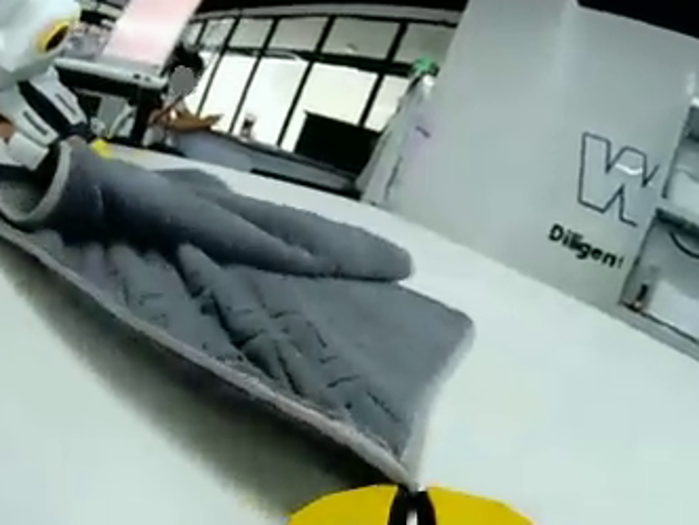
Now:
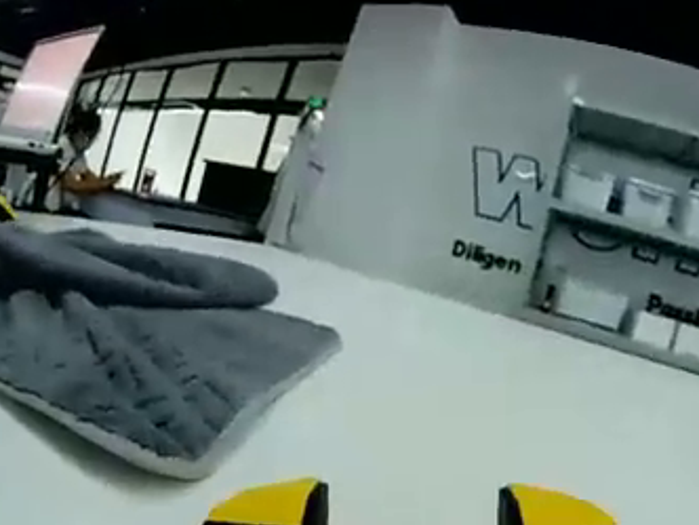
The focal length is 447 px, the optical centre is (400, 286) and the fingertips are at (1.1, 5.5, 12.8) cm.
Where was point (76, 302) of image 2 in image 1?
[195, 258]
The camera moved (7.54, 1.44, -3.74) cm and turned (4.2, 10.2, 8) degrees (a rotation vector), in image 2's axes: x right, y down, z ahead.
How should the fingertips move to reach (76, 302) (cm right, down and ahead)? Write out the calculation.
In image 1: (195, 258)
Lens distortion: too large to triangulate
Depth by eye ≈ 24.4 cm
Right of the camera ≈ -21.9 cm
Down from the camera ≈ 1.1 cm
From the fingertips = (right, down, depth) - fingertips = (-21.9, 1.1, 24.4) - (1.1, 5.5, 12.8) = (-23.0, -4.4, 11.6) cm
Between the fingers? no
